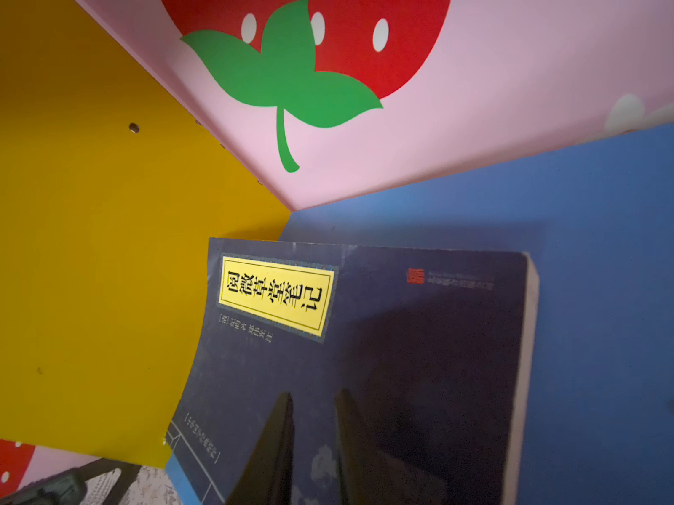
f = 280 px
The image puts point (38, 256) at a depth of fourteen centimetres.
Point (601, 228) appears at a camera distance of eleven centimetres.
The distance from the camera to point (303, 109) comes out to twenty centimetres.
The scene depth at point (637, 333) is nine centimetres.
